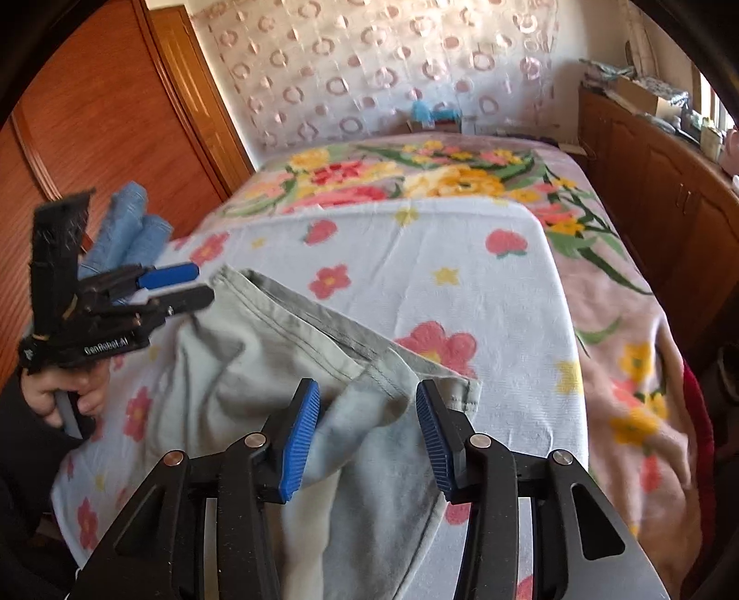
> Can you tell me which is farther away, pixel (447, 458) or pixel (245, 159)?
Pixel (245, 159).
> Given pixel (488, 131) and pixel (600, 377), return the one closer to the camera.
Pixel (600, 377).
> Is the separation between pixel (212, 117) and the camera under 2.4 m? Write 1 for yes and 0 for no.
1
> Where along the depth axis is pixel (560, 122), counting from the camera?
1.32 m.
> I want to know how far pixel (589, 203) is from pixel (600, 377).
0.62 m.
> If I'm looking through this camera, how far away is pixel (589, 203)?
0.66 m.
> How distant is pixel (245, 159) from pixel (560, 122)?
2.24 m.
